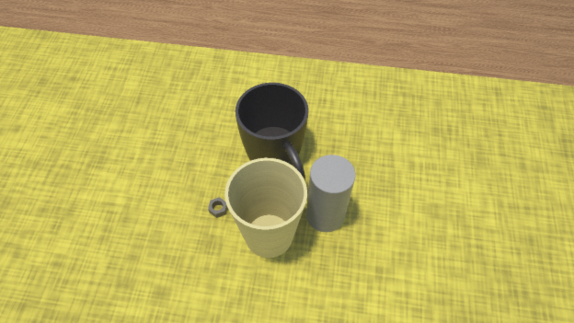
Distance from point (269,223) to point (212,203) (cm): 6.8
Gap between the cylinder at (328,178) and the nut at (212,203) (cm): 9.0
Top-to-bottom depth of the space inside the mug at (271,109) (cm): 6.8
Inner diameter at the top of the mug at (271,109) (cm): 7.3
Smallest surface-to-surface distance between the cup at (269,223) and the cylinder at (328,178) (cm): 1.0
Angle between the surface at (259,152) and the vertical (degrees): 5
